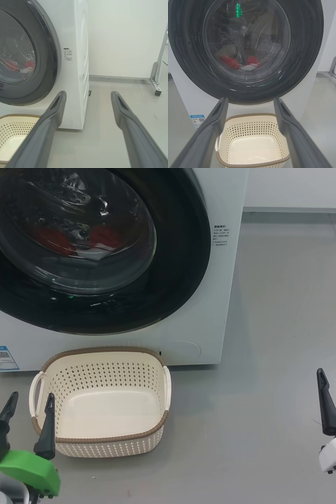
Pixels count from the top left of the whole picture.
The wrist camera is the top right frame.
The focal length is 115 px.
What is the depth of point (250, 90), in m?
0.43
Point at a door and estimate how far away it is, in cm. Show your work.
Location: (185, 58)
Endpoints: (173, 52), (318, 52)
Size in pixels = 318 - 173 = 145 px
Physical size: about 44.6 cm
Depth = focal length * physical size / size in pixels = 115 * 44.6 / 145 = 35.4 cm
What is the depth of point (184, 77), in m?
0.41
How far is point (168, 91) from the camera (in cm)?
87.0
